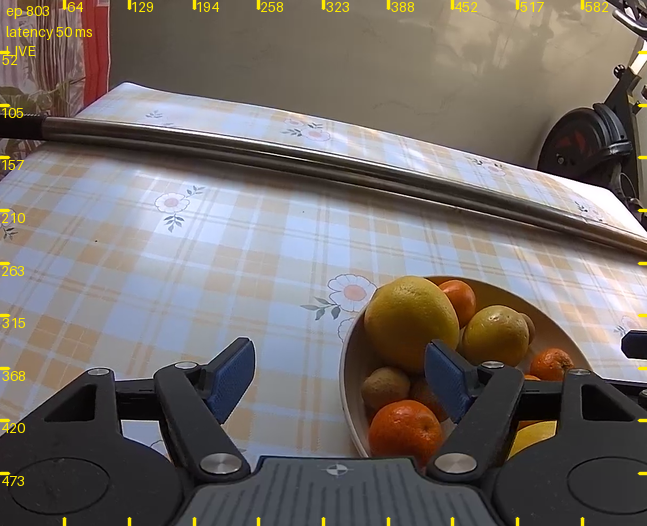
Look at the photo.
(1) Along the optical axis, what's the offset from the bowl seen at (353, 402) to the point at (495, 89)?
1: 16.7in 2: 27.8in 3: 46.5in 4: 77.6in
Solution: 3
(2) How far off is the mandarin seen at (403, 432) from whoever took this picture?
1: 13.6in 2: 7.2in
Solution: 2
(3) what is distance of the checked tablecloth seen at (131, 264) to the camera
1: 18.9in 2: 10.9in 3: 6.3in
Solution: 2
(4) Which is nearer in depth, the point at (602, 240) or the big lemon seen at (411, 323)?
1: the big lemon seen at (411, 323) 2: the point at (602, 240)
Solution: 1
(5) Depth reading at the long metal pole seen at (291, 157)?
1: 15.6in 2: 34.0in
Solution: 1
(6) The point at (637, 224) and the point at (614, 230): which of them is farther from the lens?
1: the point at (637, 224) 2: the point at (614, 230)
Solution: 1
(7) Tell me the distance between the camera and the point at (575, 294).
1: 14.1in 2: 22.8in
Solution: 1
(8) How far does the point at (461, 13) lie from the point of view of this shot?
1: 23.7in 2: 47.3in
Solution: 2
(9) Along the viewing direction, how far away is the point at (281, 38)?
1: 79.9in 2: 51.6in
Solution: 2
